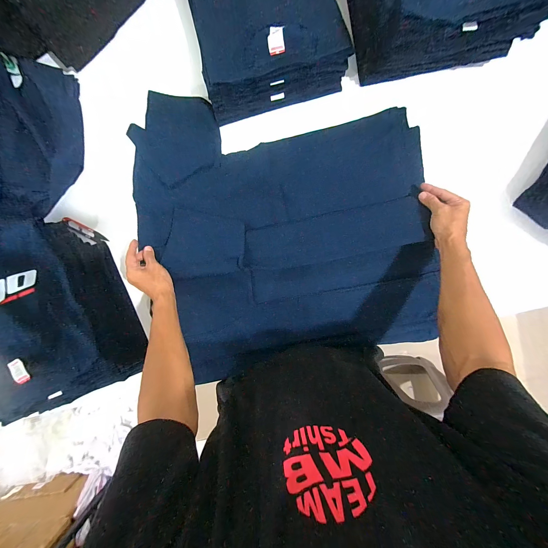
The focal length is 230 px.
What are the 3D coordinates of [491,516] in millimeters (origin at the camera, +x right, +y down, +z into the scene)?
(279, 311, 298)

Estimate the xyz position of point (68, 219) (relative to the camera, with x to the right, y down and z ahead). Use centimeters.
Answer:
(-51.1, -13.4, 57.7)

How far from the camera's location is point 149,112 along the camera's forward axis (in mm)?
538

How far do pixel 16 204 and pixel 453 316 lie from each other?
929 mm

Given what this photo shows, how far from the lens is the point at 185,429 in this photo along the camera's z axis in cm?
33.5

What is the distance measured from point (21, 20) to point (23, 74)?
9.9 centimetres

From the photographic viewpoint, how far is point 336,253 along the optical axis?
605 millimetres

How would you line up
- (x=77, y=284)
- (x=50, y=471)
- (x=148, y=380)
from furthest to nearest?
1. (x=50, y=471)
2. (x=77, y=284)
3. (x=148, y=380)

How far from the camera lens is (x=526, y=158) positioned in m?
0.532

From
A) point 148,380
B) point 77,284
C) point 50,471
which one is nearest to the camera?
point 148,380

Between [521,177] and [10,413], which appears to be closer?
[10,413]

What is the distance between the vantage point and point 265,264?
603mm

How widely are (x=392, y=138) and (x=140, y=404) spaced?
0.728m

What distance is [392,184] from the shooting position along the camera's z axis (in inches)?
21.75

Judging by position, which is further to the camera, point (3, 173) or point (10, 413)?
point (3, 173)

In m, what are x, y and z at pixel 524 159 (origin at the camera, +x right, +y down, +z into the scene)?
(0.578, -0.263, 0.535)

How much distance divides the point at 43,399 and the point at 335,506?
61.2 centimetres

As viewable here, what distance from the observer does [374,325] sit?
579 millimetres

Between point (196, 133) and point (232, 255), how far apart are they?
29.6 centimetres

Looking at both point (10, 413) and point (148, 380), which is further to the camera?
point (10, 413)

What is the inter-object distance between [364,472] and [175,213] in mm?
582

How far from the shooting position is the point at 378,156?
0.554 meters

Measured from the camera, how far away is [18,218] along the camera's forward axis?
528mm
